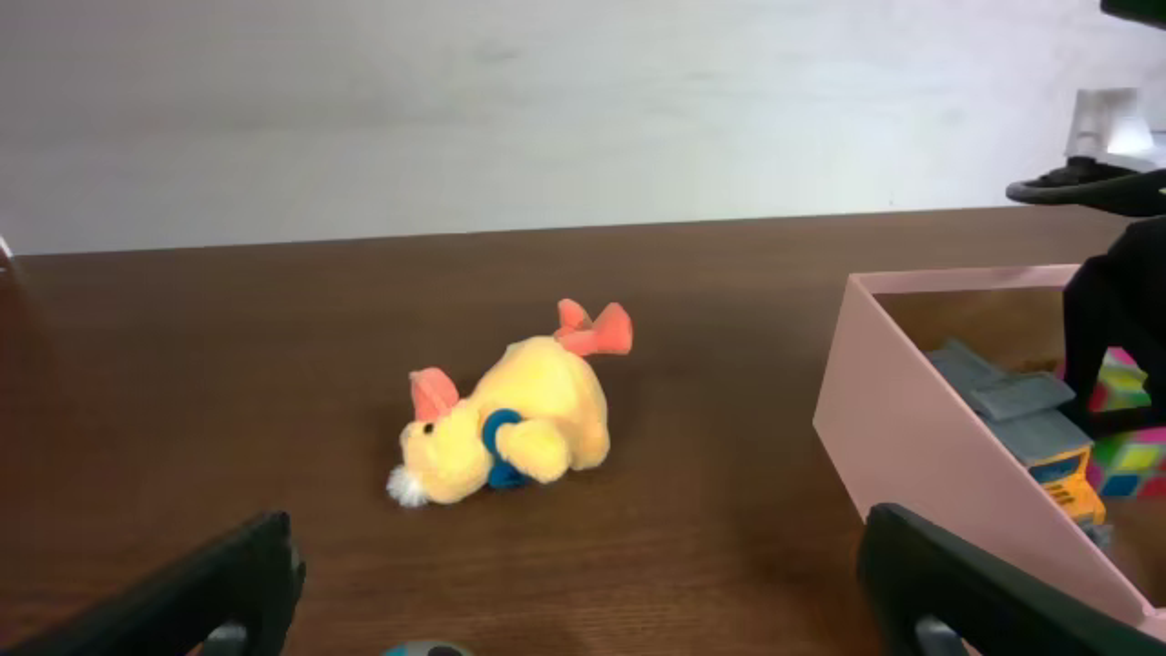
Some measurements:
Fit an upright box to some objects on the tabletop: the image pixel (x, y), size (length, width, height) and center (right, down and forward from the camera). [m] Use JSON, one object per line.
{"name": "yellow plush duck", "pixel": [540, 412], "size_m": [0.146, 0.083, 0.065], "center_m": [-0.031, 0.050, 0.324]}

